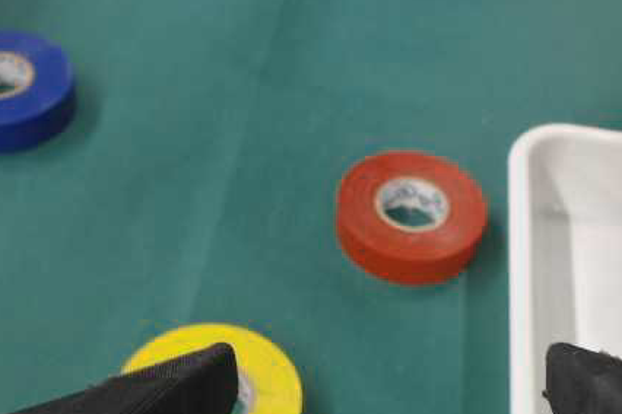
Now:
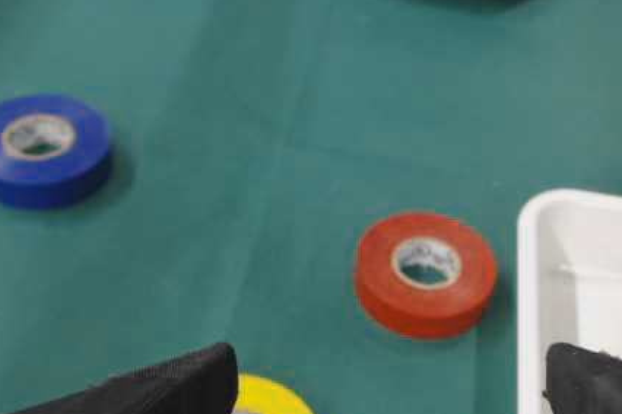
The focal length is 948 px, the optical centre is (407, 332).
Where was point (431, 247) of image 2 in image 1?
[416, 187]
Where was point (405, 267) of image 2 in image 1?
[388, 209]
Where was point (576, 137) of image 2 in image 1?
[568, 71]
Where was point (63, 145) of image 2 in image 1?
[22, 84]
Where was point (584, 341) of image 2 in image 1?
[579, 285]
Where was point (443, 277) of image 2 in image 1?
[429, 219]
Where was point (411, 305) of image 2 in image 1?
[395, 248]
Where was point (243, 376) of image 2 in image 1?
[219, 327]
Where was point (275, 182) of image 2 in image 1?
[250, 122]
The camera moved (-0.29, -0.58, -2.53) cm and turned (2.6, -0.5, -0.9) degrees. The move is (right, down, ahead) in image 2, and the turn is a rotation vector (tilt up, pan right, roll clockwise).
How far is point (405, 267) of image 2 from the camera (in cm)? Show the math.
Match in image 1: (388, 209)
Lens distortion: small
Corrected for the turn = (388, 209) rotated by (-2.6, 0.5, 0.9) degrees = (398, 252)
Parallax in y = 252 − 267 = -15 px
Pixels from centre = 252 − 332 = -80 px
Depth = (focal length × move down − pixels from centre × move ahead) / parallax = (948 × (-0.58) − (-80) × (-2.53)) / (-15) = (-549.84 − 202.4) / (-15) = -752.24 / (-15) = 50.1 cm
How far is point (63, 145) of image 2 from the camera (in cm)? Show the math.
Match in image 1: (22, 84)
Lens distortion: small
Corrected for the turn = (22, 84) rotated by (-2.6, 0.5, 0.9) degrees = (39, 124)
Parallax in x = 39 − 63 = -24 px
Pixels from centre = 39 − 407 = -368 px
Depth = (focal length × move right − pixels from centre × move ahead) / parallax = (948 × (-0.29) − (-368) × (-2.53)) / (-24) = (-274.92 − 931.04) / (-24) = -1205.96 / (-24) = 50.2 cm
